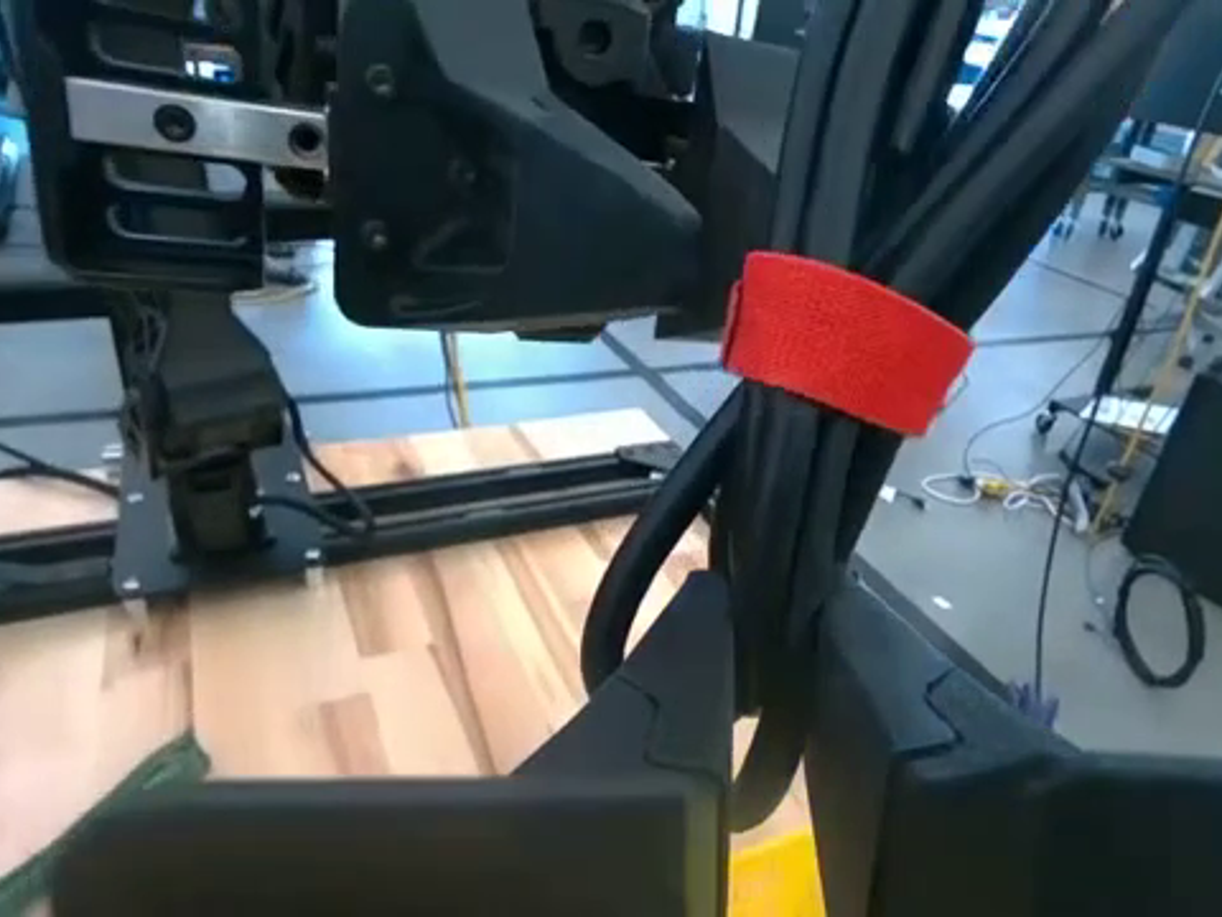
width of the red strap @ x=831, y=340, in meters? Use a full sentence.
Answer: The red strap @ x=831, y=340 has a width of 0.013 m.
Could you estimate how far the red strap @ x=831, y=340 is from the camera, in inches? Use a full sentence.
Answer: Seen from the camera, the red strap @ x=831, y=340 lies at a depth of 3.4 in.
